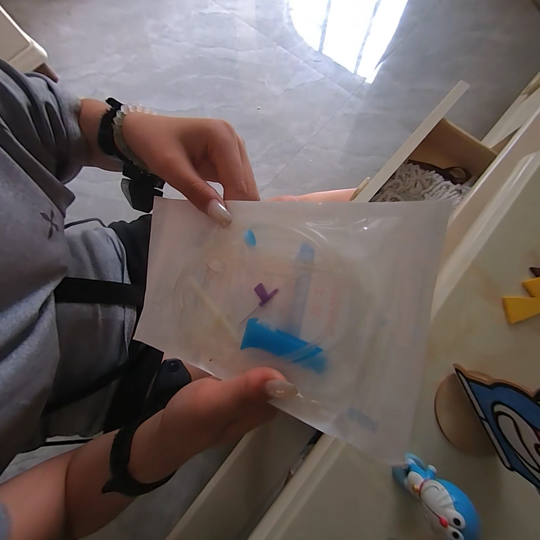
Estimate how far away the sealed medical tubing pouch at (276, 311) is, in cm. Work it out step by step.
Edge pixels: (134, 331), (428, 329)
Physical size ≈ 18.6 cm
Size in pixels = sqrt((428 - 134)^2 + (331 - 329)^2) = 294 px
Focal length ≈ 230 px
Distance = focal length * physical size / size in pixels = 230 * 18.6 / 294 = 14.6 cm
